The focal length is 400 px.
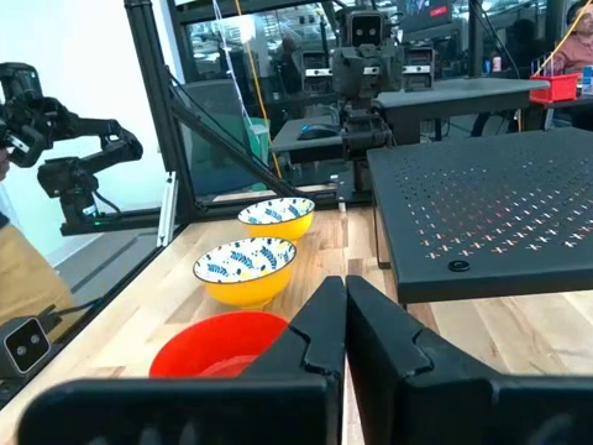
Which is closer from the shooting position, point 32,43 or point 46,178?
point 46,178

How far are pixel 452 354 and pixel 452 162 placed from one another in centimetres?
33.8

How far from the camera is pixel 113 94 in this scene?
2992 mm

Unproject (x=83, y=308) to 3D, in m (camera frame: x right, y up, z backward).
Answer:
(-0.273, -0.110, -0.519)

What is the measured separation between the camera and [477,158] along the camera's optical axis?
0.37 meters

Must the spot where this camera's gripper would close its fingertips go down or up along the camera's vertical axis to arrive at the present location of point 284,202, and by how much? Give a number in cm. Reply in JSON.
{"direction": "up", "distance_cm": 5.2}

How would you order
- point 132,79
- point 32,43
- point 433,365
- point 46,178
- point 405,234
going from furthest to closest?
point 132,79 → point 32,43 → point 46,178 → point 405,234 → point 433,365

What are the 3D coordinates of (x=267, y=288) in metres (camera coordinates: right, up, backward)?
(-0.031, -0.072, -0.440)

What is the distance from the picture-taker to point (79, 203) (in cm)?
85.0

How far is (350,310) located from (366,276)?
0.43 meters

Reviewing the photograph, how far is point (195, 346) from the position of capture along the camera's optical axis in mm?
367

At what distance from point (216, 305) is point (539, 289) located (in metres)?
0.39

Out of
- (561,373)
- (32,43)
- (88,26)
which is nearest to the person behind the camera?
(561,373)

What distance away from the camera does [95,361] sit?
16.62 inches

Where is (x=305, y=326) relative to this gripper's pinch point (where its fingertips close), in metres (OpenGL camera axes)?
(-0.012, 0.000, 0.035)

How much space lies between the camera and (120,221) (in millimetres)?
855

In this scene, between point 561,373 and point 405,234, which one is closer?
point 405,234

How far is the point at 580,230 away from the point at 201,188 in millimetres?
772

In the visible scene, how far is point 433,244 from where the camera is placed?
0.696ft

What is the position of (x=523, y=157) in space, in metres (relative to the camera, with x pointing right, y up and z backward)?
(0.204, 0.058, -0.352)

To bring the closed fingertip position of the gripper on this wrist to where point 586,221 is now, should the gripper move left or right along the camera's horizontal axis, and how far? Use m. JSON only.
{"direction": "right", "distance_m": 0.143}

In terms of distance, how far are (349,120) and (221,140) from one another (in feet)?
0.79

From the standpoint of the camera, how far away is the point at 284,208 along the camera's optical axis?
636mm

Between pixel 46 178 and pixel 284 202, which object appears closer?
pixel 284 202

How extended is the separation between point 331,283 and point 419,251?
0.400ft

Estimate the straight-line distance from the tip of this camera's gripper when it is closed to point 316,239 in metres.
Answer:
0.53

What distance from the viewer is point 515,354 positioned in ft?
1.11
